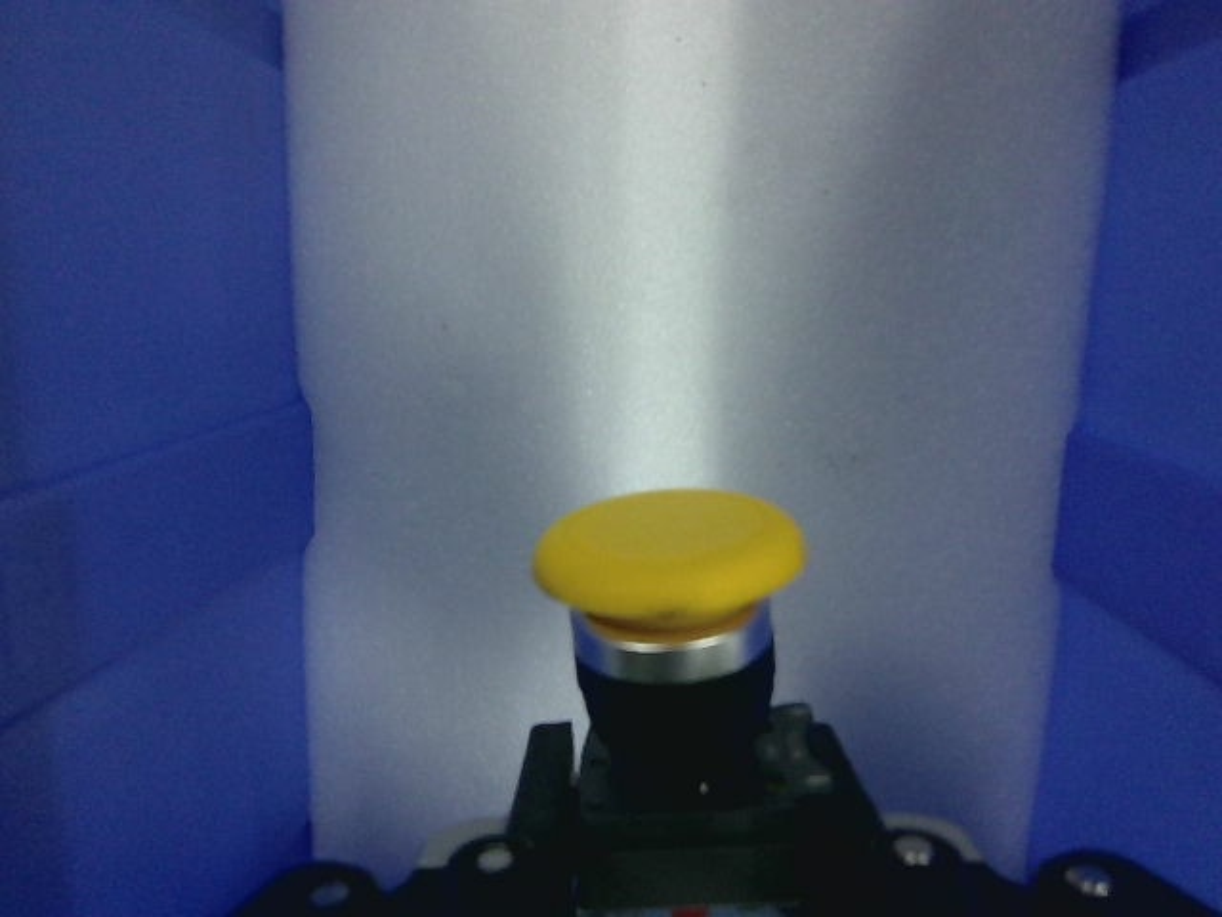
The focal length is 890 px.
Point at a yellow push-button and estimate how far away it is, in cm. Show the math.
Location: (669, 562)
Endpoints: (535, 560), (802, 560)
Span in the image = 802 - 535 = 267 px
True span ≈ 4.0 cm
Distance from the camera = focal length · true span / span in the image = 890 · 4.0 / 267 = 13.3 cm
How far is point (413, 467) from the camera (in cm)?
20.8
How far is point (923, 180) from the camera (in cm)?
19.0
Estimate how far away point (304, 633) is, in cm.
21.7
